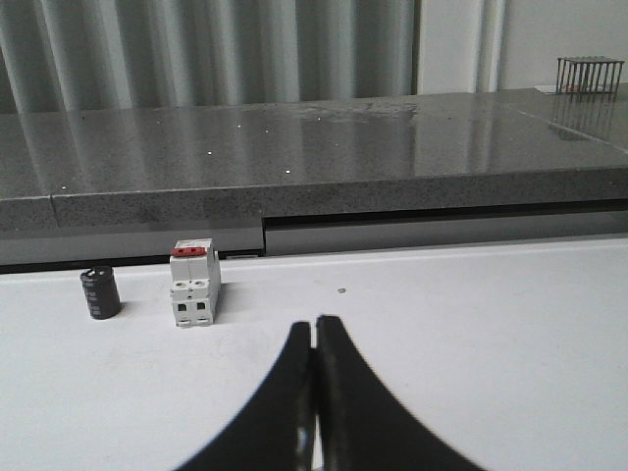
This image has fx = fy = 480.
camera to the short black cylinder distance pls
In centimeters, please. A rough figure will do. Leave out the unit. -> 47
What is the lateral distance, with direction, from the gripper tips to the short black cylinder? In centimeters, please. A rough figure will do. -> left: 21
